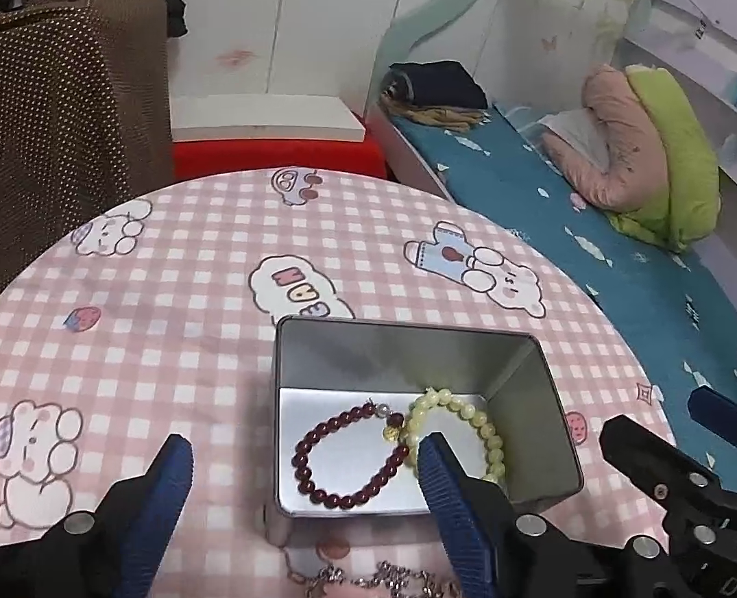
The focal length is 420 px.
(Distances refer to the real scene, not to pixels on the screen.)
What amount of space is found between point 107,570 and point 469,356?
211mm

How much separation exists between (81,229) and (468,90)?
136.4 cm

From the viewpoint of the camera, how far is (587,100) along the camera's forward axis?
1.335m

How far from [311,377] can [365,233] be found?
0.558 feet

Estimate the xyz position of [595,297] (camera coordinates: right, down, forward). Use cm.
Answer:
(55.1, -1.3, 92.1)

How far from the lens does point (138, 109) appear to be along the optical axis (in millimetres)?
731

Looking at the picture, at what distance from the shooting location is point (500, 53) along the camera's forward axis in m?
1.480

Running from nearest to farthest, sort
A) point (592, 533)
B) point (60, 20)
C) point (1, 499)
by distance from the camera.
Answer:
point (1, 499) → point (592, 533) → point (60, 20)

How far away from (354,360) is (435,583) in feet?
0.428

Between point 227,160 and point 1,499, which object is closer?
point 1,499

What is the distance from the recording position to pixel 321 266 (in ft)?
1.070

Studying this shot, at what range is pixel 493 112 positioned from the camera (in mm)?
1668

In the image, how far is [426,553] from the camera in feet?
0.643

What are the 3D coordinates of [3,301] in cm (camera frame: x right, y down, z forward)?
(-26.6, -0.5, 22.8)

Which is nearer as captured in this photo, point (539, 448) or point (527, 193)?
point (539, 448)

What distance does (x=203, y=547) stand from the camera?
0.556ft

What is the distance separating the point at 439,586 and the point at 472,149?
131.8 cm

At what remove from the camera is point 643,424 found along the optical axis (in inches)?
11.76

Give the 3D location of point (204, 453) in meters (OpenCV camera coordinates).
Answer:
(-0.087, 0.083, 0.204)

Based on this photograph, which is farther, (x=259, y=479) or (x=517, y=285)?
(x=517, y=285)

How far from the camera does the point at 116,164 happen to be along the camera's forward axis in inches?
25.23

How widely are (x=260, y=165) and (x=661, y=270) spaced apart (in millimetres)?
1330

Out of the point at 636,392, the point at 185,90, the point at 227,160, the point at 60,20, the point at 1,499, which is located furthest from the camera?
the point at 185,90
